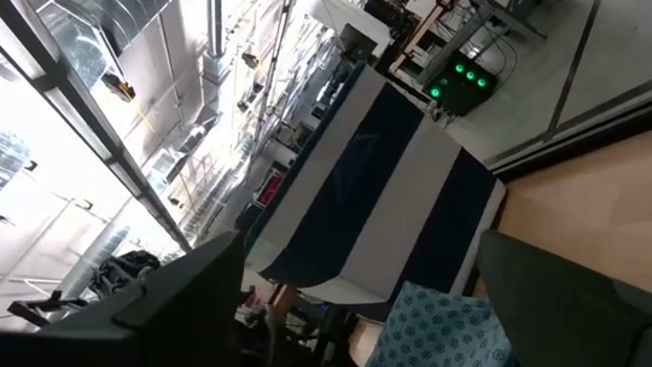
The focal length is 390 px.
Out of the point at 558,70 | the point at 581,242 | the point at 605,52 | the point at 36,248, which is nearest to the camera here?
the point at 581,242

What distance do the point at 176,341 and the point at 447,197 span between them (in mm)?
449

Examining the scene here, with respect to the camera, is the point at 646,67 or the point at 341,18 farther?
the point at 341,18

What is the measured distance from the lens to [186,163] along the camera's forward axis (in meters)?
5.505

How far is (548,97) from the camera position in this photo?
95.80 inches

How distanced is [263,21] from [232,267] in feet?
18.716

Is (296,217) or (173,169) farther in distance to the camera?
(173,169)

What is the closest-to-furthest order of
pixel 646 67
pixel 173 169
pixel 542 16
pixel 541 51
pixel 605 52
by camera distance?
1. pixel 646 67
2. pixel 605 52
3. pixel 541 51
4. pixel 542 16
5. pixel 173 169

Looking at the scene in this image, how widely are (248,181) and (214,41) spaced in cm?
190.7

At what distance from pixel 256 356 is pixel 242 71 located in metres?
5.454

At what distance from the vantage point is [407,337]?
1.316ft

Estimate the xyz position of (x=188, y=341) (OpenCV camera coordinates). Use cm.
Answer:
(-2.6, 3.0, 7.4)

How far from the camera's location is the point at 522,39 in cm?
342.6

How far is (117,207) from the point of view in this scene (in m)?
5.084

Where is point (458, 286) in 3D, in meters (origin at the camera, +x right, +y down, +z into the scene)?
(0.156, 0.122, 0.461)

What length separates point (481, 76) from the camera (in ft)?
10.902

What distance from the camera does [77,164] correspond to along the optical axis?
380.5cm

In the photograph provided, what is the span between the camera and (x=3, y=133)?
234.4cm

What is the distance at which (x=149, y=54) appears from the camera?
3.823 m

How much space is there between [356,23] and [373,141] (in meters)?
3.919

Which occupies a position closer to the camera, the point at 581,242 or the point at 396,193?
the point at 581,242

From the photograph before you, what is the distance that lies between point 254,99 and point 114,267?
5.148 meters

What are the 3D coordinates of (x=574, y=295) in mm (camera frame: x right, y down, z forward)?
(45, 20, 71)
